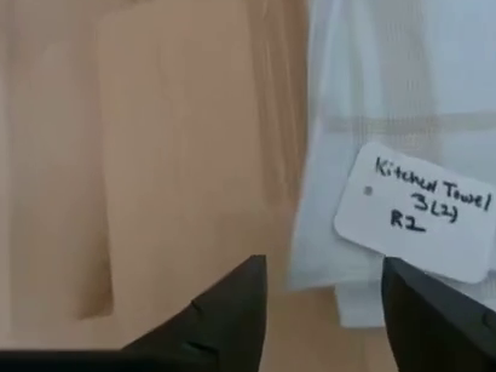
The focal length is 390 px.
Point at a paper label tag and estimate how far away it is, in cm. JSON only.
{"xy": [421, 213], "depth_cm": 13.1}
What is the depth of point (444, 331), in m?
0.071
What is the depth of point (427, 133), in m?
0.136
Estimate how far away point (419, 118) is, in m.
0.137
